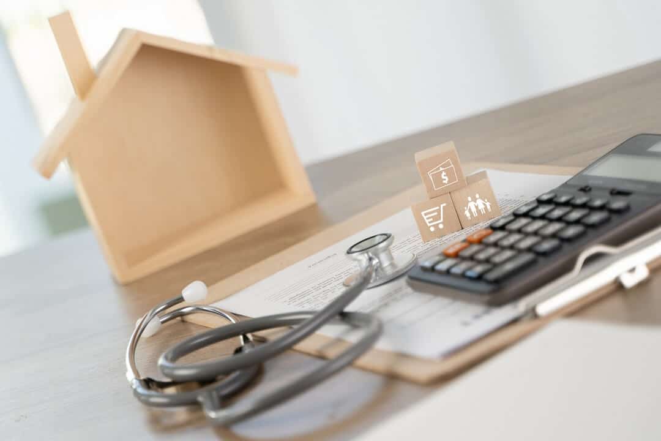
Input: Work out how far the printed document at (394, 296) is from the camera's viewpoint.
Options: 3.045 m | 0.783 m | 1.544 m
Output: 0.783 m
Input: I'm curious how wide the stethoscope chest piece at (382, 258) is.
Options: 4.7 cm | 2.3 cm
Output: 4.7 cm
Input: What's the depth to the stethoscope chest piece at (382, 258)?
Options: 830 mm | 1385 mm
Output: 830 mm
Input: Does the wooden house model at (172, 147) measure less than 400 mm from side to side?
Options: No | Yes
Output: Yes
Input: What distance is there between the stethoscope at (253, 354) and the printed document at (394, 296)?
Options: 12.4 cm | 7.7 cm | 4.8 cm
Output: 12.4 cm
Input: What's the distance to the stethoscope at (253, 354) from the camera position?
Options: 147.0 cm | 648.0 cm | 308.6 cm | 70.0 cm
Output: 70.0 cm
